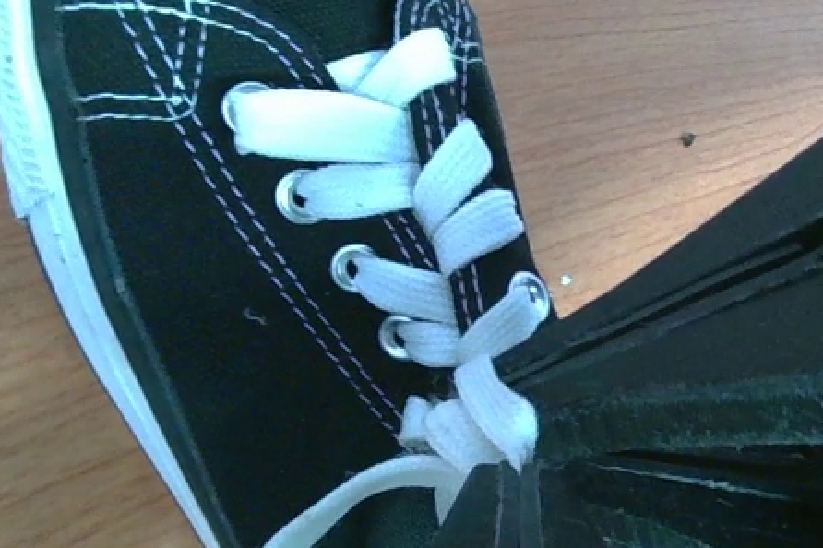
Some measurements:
(1) Moving sideways, through which edge could the shoe leave the frame only after the longer trip: right or left? Format: JSON
Solution: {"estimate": "right"}
(2) Which way, left or right, is the wrong direction to pan the camera to centre the shoe? Format: JSON
Solution: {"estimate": "right"}
